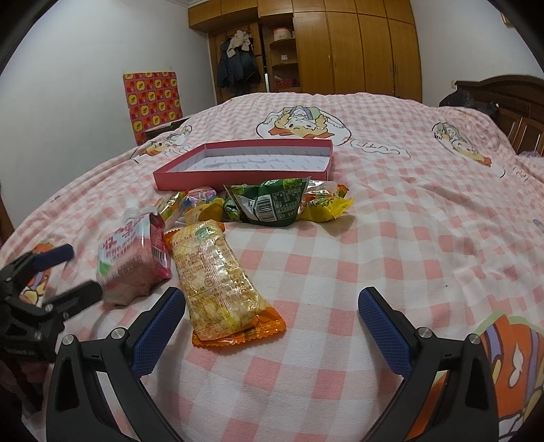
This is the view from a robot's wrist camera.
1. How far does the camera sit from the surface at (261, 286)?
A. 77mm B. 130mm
B. 130mm
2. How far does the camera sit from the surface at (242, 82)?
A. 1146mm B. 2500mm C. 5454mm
B. 2500mm
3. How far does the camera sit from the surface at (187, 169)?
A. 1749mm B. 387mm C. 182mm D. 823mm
B. 387mm
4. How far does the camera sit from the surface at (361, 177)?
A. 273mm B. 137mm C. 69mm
A. 273mm
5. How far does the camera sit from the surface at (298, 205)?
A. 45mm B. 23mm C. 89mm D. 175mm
D. 175mm
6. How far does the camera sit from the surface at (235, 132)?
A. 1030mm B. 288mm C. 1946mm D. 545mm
D. 545mm
